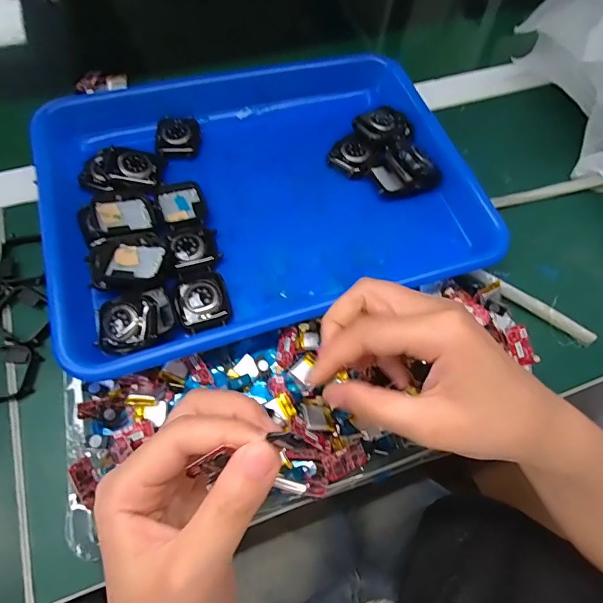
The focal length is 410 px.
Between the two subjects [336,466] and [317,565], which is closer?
[336,466]

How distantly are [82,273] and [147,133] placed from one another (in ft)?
0.515

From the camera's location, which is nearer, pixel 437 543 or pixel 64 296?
pixel 64 296

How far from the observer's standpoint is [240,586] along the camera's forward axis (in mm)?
353

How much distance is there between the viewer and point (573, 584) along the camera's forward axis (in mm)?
309

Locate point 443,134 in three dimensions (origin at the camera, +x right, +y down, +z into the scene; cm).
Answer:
(12.2, -14.3, 35.4)

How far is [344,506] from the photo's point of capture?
410 mm

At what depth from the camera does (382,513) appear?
0.421 m

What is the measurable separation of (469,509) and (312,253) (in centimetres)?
25.8

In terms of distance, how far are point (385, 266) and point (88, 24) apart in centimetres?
107.6

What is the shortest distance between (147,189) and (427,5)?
5.229 feet

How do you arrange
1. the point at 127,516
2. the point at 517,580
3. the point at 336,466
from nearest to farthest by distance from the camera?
1. the point at 127,516
2. the point at 336,466
3. the point at 517,580

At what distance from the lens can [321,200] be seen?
1.107 feet

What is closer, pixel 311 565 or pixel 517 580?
pixel 517 580

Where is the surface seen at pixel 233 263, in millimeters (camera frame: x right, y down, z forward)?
(-51, -29, 311)

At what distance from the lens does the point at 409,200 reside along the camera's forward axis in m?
0.337

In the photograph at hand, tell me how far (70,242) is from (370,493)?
365 millimetres

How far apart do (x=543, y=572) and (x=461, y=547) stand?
0.058 m

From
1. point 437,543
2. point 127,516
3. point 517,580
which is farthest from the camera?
point 437,543

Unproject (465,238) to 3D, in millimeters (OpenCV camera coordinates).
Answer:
(132, -50, 330)

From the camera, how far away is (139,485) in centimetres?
16.3

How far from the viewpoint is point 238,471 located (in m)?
0.148

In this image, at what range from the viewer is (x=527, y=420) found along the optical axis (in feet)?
0.656
